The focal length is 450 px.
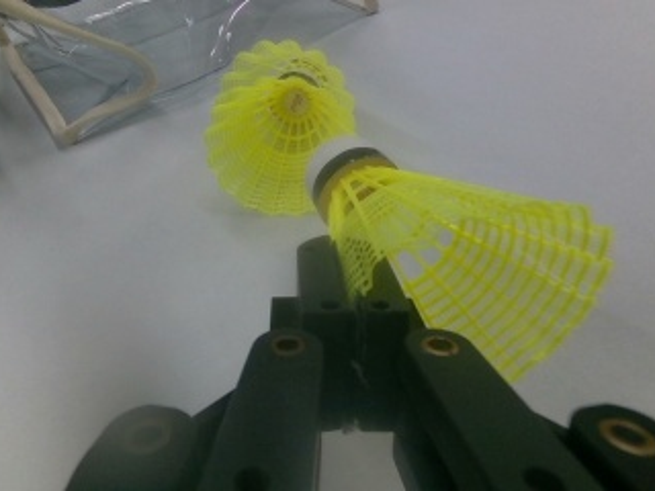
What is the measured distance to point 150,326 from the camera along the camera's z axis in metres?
0.170

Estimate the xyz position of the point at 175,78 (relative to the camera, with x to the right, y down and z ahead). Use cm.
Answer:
(-10.6, -11.6, 30.0)

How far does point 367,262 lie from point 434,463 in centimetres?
4.0

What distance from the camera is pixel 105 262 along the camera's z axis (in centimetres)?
19.5

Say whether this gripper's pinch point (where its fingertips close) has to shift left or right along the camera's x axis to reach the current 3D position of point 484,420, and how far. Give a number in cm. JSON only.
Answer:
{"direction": "right", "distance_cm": 1.8}

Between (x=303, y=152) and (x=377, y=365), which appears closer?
(x=377, y=365)

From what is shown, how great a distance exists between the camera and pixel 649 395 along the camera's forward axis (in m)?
0.140

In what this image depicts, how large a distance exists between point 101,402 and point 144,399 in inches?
0.65

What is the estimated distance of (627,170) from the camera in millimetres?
203

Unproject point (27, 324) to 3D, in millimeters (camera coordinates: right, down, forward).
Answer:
(-126, 33, 177)

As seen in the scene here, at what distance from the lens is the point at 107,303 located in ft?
0.588

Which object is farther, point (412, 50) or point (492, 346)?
point (412, 50)

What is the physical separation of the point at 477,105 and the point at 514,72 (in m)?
0.040

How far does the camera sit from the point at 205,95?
0.929 ft

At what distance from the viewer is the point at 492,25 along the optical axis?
0.996ft

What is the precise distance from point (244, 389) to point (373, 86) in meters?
0.243

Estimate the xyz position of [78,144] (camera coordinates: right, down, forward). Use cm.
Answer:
(-15.2, -6.2, 26.1)

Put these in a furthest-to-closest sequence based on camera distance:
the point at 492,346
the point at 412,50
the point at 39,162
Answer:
the point at 412,50, the point at 39,162, the point at 492,346

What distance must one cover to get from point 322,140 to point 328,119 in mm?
10

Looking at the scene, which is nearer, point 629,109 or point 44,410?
point 44,410

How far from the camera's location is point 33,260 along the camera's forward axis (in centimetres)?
20.0

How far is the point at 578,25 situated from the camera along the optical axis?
29.2 centimetres

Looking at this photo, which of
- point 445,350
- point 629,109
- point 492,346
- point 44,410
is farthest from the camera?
point 629,109

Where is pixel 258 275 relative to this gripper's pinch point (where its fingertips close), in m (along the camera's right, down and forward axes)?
(-0.029, 0.006, 0.070)

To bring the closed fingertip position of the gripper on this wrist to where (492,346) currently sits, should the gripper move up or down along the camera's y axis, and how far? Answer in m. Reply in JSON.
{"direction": "down", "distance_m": 0.023}

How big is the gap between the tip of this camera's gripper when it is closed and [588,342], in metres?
0.097

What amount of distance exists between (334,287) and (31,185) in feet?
0.758
